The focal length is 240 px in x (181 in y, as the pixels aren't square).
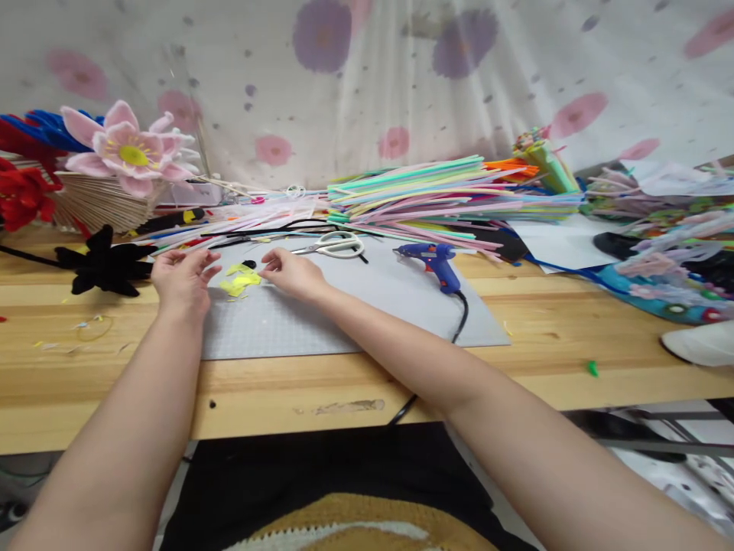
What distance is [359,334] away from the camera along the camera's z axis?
274 mm

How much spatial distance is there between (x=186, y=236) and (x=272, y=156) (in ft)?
0.948

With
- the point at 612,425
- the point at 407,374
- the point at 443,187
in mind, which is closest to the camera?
the point at 407,374

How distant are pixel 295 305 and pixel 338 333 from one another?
0.082 meters

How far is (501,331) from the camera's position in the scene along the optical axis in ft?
1.325

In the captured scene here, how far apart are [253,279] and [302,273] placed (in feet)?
0.407

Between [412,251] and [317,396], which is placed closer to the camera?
[317,396]

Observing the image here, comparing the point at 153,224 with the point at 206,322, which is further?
the point at 153,224

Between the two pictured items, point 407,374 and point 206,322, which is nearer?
point 407,374

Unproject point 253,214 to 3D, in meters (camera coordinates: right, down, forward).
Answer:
(-0.233, -0.164, 0.459)

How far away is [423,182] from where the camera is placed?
0.509 meters

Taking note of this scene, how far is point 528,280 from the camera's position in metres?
0.512

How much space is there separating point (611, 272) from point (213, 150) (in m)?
0.823

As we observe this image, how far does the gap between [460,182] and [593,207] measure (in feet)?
1.339

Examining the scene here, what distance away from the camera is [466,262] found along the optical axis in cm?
51.4

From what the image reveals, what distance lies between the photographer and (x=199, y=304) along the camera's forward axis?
249mm

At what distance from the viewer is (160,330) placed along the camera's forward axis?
0.210 m

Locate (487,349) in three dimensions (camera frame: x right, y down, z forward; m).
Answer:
(0.159, 0.136, 0.375)

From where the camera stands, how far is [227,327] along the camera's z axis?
0.298m

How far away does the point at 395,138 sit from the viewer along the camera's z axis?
528 millimetres

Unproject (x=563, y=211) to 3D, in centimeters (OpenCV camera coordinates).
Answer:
(37.8, -16.8, 57.6)

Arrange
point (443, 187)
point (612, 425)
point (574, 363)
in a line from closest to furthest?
point (574, 363), point (443, 187), point (612, 425)

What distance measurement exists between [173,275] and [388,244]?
1.221 feet
